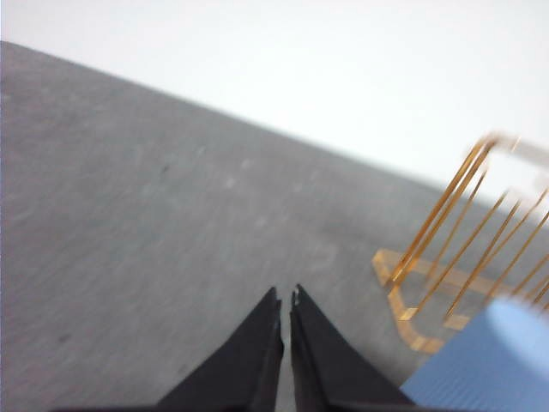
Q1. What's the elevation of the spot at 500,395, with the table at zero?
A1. Approximately 8.2 cm

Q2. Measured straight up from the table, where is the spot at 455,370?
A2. Approximately 7.2 cm

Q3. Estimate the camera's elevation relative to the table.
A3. Approximately 21.5 cm

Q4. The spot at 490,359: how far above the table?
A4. Approximately 9.3 cm

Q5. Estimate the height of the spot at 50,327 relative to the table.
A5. Approximately 0.0 cm

